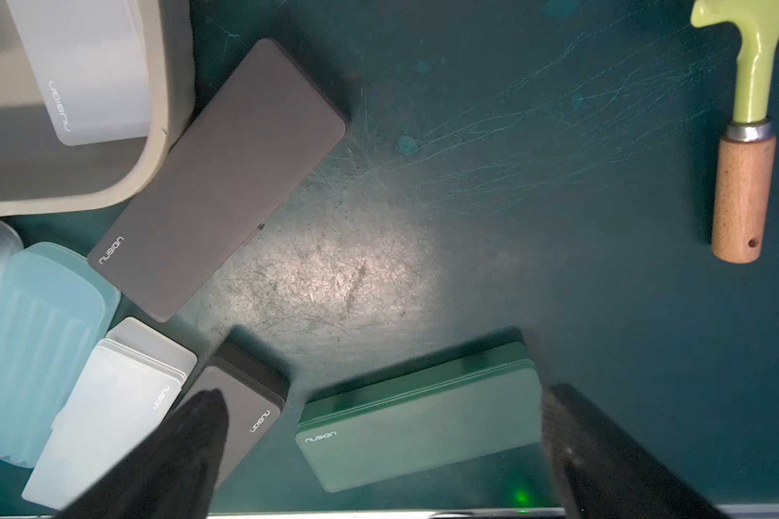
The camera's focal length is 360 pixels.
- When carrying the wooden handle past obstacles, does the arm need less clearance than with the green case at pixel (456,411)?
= yes
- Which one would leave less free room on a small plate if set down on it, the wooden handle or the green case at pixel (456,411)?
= the green case
